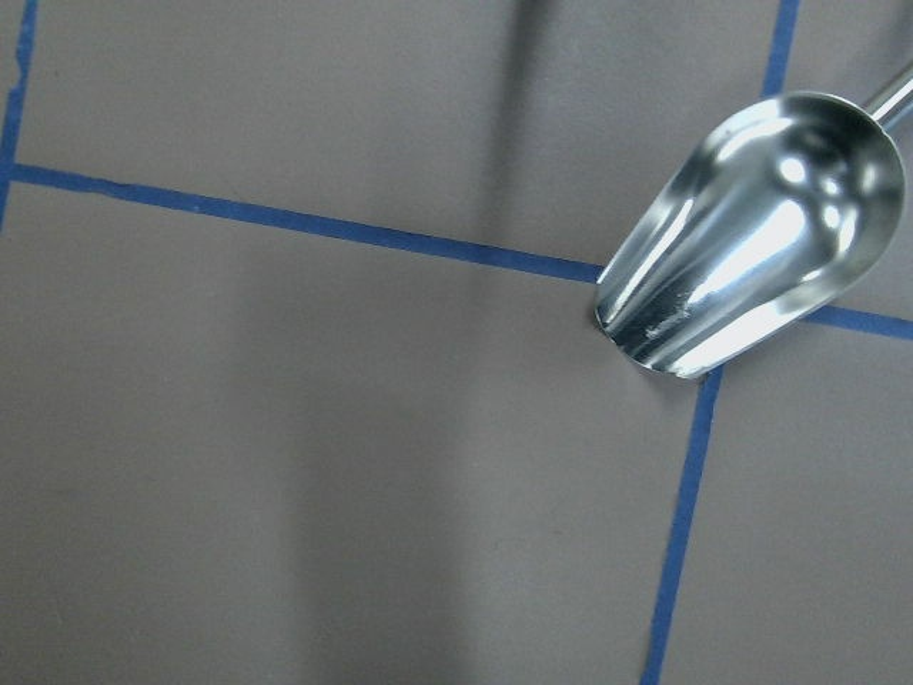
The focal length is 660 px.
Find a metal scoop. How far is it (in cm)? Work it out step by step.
Location: (778, 213)
Edge pixels: (717, 129), (820, 305)
Size in the image = sqrt((820 - 717)**2 + (305 - 129)**2) = 204 px
True size ~ 9.5 cm
Distance = focal length * true size / size in the image = 660 * 9.5 / 204 = 30.7 cm
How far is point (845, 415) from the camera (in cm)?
34.0
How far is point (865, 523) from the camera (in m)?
0.341
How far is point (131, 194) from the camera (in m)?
0.362
